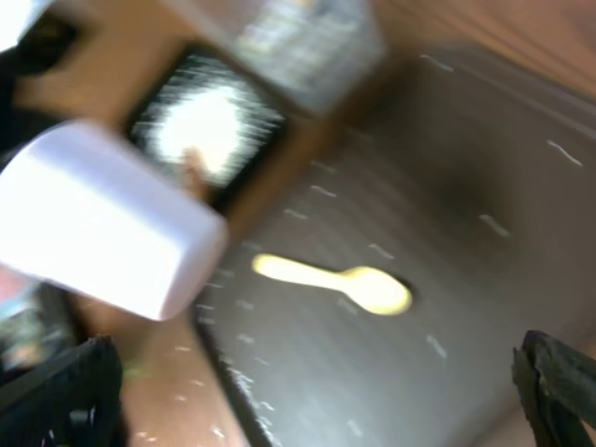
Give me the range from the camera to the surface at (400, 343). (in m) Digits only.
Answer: 0.338
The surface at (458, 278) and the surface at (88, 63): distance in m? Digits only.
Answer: 0.819
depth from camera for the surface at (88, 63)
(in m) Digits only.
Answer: 0.812
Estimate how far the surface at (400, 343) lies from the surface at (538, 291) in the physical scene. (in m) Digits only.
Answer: 0.115
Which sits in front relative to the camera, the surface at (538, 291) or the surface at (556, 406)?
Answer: surface at (556, 406)
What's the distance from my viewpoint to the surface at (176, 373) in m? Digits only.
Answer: 0.458
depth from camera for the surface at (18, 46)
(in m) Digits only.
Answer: 0.213
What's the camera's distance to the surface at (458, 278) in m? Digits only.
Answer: 0.330
